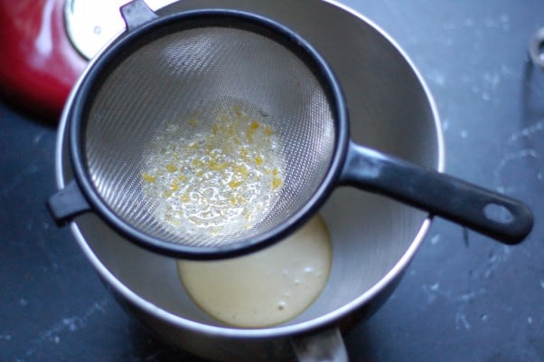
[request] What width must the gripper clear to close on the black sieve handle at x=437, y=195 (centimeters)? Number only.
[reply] 2.4
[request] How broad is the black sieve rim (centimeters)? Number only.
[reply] 17.2
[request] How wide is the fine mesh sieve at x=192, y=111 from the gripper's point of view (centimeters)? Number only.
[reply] 17.7
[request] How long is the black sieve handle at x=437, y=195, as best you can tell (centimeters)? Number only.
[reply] 11.5
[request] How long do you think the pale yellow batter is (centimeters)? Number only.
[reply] 10.3
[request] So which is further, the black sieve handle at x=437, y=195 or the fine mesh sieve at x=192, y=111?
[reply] fine mesh sieve
